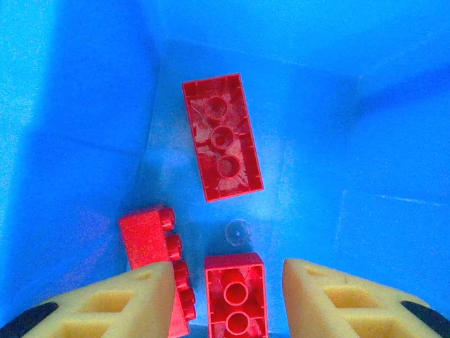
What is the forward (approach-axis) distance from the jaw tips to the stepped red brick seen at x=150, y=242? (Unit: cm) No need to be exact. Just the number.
3
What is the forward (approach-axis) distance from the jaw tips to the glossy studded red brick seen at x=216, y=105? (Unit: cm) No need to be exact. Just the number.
8
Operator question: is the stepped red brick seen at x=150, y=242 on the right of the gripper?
nope
